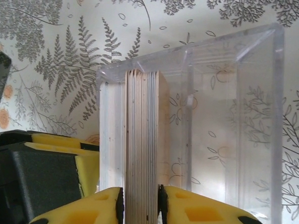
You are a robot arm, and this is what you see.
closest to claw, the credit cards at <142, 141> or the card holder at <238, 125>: credit cards
